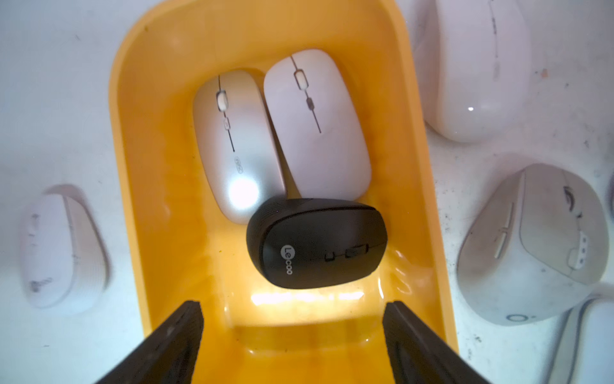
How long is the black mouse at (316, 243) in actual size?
Maybe 9.7 centimeters.

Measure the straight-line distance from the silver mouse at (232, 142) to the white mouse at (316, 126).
roughly 6.2 centimeters

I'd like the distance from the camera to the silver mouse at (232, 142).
Around 15.6 centimeters.

